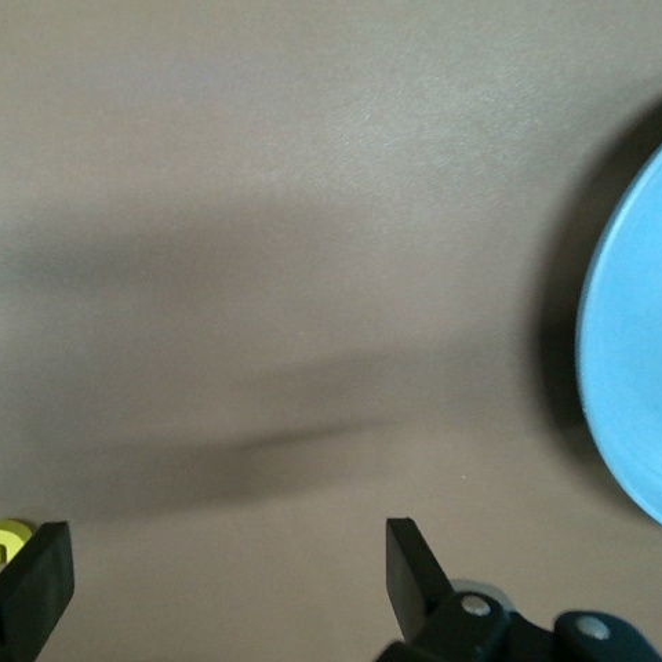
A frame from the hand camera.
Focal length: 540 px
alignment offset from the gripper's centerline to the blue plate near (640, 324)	156 millimeters to the right and 58 millimeters up
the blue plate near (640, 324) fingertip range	173 millimeters
